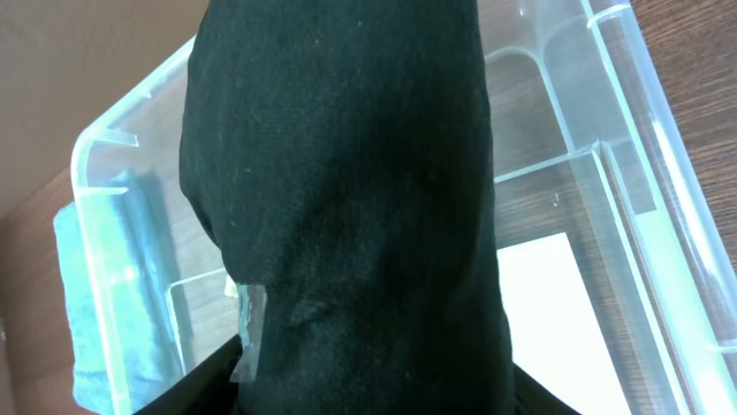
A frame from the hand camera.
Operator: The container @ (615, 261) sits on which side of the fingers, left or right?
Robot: right
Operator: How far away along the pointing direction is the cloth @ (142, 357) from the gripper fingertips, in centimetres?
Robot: 19.4
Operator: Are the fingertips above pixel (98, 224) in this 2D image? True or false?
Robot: false
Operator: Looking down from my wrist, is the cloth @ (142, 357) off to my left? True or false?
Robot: true
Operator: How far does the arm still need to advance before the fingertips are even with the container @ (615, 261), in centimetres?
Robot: 10.2
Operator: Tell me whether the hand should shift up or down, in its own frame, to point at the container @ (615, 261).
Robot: down
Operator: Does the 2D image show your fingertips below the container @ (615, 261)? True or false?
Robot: true
